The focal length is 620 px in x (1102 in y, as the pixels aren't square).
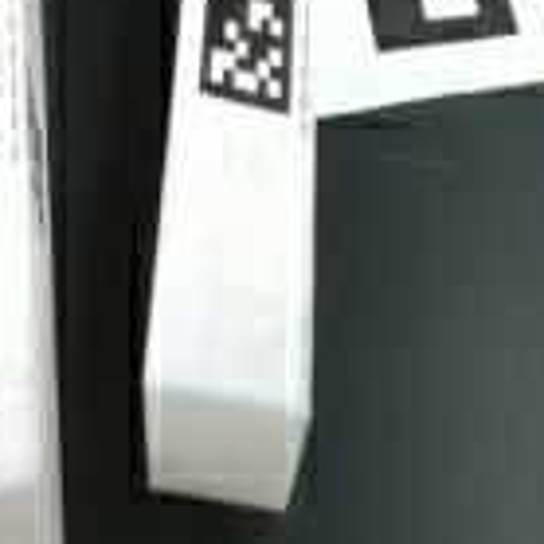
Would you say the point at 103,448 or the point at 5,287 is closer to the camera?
the point at 5,287

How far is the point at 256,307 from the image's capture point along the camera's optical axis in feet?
0.38

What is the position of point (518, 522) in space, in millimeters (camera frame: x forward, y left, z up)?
(141, -57, -33)

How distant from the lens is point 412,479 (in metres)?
0.14

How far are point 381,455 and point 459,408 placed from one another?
0.02 m

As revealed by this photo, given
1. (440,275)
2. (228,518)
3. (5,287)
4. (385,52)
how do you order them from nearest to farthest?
(5,287) → (228,518) → (440,275) → (385,52)

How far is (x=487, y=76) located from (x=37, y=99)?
12.5 cm

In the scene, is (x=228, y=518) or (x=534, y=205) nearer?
(x=228, y=518)

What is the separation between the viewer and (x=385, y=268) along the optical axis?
15.9cm

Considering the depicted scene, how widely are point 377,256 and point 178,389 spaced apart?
6.8 centimetres

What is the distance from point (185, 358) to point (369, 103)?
84 millimetres

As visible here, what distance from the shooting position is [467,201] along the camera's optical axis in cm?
16.9

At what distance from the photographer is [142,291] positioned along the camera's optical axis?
0.485 feet

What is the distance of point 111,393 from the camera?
0.456ft

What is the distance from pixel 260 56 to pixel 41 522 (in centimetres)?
6.9

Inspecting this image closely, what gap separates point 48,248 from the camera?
143 millimetres

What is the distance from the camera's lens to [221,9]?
139mm

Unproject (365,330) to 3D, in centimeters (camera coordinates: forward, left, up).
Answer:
(15.2, -2.3, -0.8)

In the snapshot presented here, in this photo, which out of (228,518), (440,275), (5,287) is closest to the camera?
(5,287)

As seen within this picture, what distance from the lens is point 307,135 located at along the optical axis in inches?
5.15

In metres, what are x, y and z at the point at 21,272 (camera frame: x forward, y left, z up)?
(0.113, 0.045, 0.000)

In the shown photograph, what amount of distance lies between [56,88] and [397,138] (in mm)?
91

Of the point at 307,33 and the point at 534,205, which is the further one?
the point at 534,205
